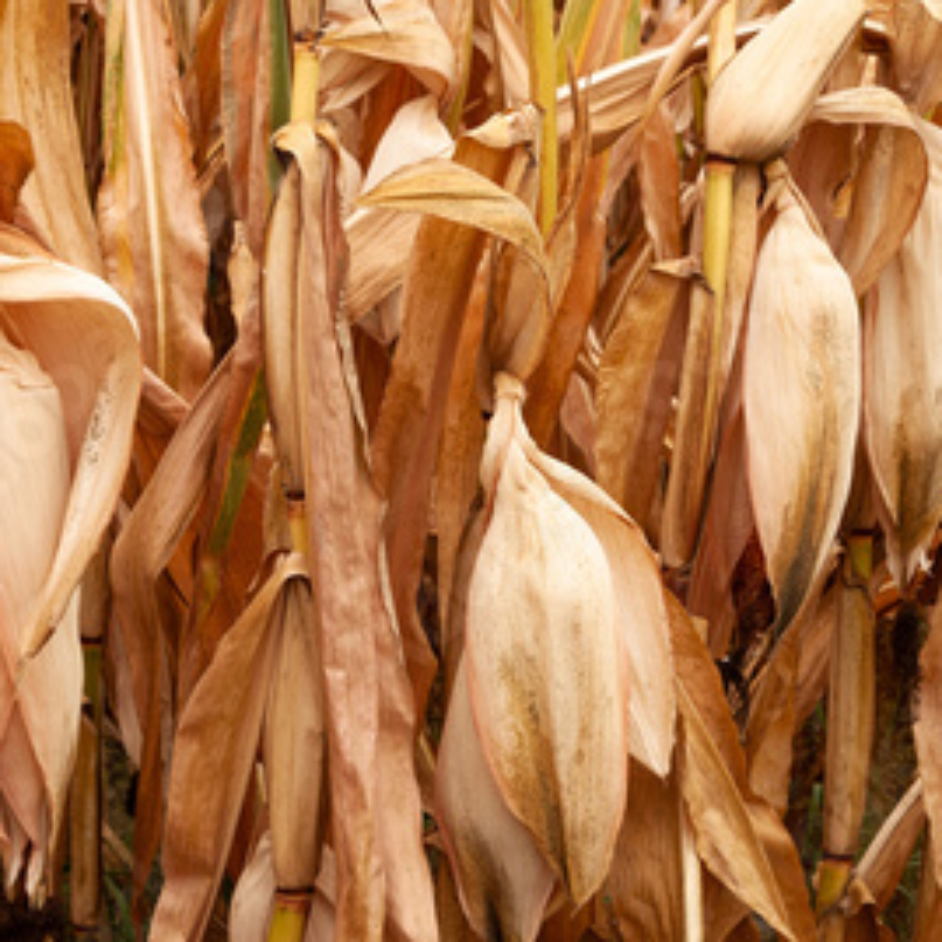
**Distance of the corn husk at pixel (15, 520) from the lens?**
around 99.8 centimeters

